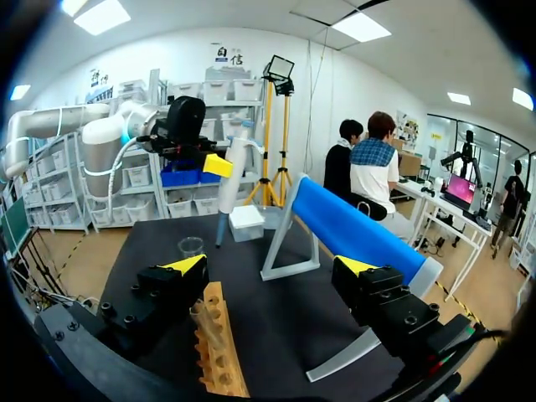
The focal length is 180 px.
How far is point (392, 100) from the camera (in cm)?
280.1
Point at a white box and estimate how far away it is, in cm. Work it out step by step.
Pixel: (246, 221)
Opposite edges: (230, 226), (264, 219)
Size in the image = √((264 - 230)² + (226 - 219)²) = 35 px
Actual size ≈ 11.1 cm
Depth = focal length × actual size / size in the image = 180 × 11.1 / 35 = 57.1 cm
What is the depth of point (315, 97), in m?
2.332
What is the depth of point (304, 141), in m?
2.535
